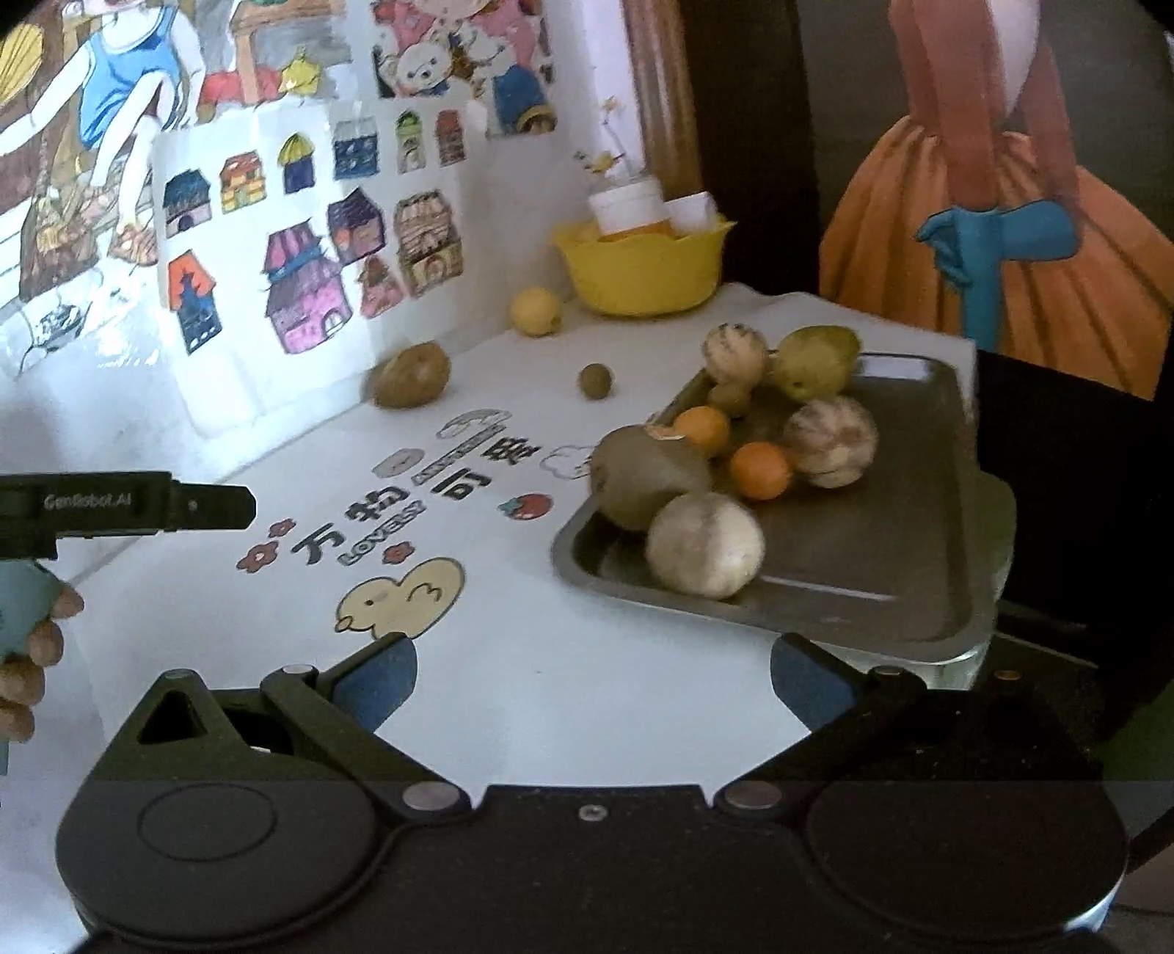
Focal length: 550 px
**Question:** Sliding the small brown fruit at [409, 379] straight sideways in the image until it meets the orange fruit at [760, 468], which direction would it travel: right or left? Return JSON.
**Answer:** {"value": "right"}

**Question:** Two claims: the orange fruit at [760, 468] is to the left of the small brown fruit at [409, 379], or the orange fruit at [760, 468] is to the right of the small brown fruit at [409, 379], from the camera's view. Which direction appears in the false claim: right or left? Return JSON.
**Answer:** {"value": "left"}

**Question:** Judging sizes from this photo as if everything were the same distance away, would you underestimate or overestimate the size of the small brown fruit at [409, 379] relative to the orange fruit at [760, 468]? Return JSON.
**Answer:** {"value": "underestimate"}

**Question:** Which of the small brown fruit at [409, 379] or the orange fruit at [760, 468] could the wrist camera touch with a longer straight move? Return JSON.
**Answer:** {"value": "the small brown fruit"}

